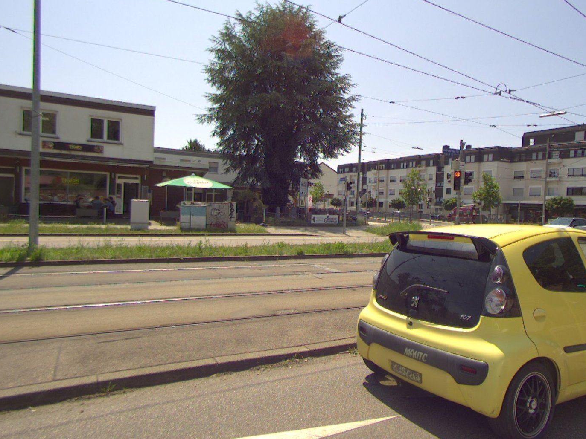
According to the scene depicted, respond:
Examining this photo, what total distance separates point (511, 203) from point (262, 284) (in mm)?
73766

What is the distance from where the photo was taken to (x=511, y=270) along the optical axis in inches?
112

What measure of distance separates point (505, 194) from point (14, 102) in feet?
229

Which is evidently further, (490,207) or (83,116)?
(490,207)

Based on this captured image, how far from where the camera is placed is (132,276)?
8.20 meters

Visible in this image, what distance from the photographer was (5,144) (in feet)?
77.1

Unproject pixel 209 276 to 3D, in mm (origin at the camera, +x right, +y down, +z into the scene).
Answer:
(-1642, 1085, 8439)

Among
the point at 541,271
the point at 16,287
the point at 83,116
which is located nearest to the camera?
the point at 541,271

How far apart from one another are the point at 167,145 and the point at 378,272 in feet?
155

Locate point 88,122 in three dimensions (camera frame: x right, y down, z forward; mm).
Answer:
(-11932, -5476, 25332)

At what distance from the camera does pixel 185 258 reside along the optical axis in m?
10.6

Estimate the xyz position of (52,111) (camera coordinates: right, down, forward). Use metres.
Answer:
(-13.42, -5.83, 24.43)

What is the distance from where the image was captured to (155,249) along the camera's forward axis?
11013 millimetres

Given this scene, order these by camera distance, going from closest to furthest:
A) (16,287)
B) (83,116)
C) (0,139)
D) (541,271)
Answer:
(541,271)
(16,287)
(0,139)
(83,116)

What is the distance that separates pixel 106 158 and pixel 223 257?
17625 millimetres

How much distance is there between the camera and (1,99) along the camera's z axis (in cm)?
2333

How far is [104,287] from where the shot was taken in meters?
7.22

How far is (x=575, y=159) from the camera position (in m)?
60.2

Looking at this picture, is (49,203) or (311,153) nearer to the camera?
(49,203)

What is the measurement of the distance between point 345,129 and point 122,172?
66.7 feet

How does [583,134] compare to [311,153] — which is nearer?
[311,153]

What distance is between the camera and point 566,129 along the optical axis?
211 ft

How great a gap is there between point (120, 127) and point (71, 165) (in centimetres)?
390
